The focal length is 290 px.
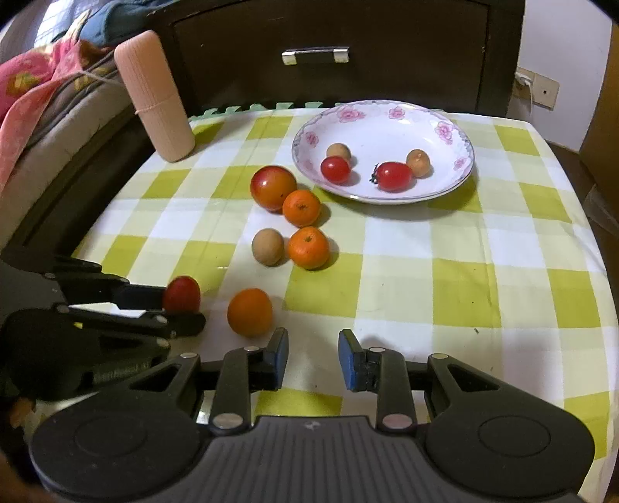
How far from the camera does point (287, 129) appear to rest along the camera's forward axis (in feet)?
1.157

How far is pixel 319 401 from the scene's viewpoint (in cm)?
17.5

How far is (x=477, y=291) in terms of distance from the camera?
197mm

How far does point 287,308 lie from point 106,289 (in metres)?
0.135

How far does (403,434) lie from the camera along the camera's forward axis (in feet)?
0.177

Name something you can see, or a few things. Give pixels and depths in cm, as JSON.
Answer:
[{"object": "pink ribbed cylinder", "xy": [155, 97], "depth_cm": 26.3}, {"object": "flowered white plate", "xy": [387, 128], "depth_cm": 30.8}, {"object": "orange", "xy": [250, 312], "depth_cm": 19.2}, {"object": "drawer handle", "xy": [315, 56], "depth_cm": 30.8}]

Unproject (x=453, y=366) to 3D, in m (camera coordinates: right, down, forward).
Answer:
(0.045, 0.031, 0.081)

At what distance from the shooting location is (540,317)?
17.3 cm

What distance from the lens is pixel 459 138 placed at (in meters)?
0.255

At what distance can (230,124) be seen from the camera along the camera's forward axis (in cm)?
38.5

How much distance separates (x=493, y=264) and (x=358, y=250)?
117 millimetres

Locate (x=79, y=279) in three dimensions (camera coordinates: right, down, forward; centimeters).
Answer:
(-14.7, 0.7, 13.9)

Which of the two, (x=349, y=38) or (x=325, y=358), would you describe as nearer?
(x=325, y=358)

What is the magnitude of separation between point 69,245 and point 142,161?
18.6cm

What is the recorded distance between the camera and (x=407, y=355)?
0.600 feet

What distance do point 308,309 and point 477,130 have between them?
31.7 centimetres

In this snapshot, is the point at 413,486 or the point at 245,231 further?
the point at 245,231

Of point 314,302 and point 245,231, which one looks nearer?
point 314,302
